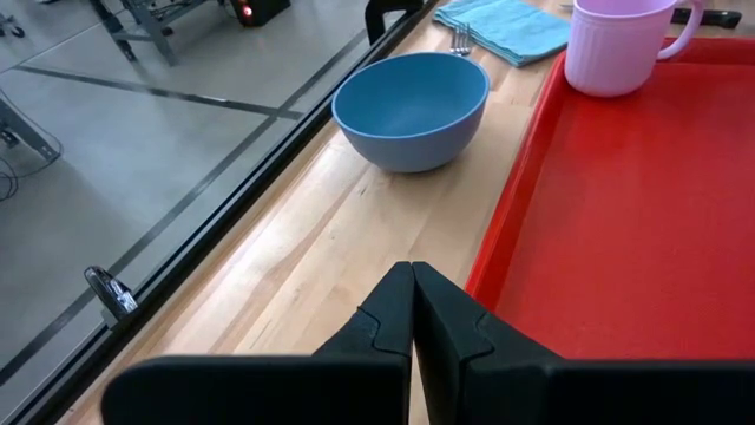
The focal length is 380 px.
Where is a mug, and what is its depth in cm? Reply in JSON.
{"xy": [615, 44], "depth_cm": 37.0}
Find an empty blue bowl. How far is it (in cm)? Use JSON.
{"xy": [411, 109], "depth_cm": 43.7}
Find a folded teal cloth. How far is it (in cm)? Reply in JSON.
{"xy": [505, 24], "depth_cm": 57.1}
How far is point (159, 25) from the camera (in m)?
3.23
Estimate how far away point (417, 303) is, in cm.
8.6
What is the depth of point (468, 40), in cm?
57.0
